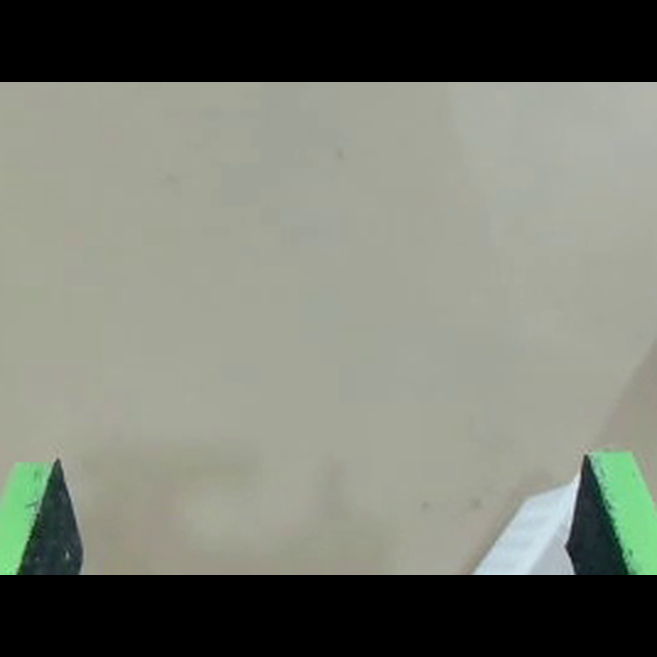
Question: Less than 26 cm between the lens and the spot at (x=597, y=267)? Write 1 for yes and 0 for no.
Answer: 0

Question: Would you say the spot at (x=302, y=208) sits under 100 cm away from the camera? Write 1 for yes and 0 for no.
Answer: 1

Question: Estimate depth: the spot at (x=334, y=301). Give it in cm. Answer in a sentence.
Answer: By my estimate, the spot at (x=334, y=301) is 44.7 cm from the camera.

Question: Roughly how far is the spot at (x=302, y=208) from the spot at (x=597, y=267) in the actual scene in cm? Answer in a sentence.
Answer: The real-world distance between the spot at (x=302, y=208) and the spot at (x=597, y=267) is approximately 16.6 cm.

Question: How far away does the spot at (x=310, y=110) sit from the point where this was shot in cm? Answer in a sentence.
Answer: The distance from the camera to the spot at (x=310, y=110) is 46.5 cm.

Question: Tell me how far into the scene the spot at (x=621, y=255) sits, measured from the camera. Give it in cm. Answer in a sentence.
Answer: Along the camera's viewing axis, the spot at (x=621, y=255) is 48.3 cm out.

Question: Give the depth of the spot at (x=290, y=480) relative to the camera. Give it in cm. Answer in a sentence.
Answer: The camera is separated from the spot at (x=290, y=480) by 42.6 cm.

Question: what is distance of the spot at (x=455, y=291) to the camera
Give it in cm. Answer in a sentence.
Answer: Looking through the camera, the spot at (x=455, y=291) is about 46.0 cm away.

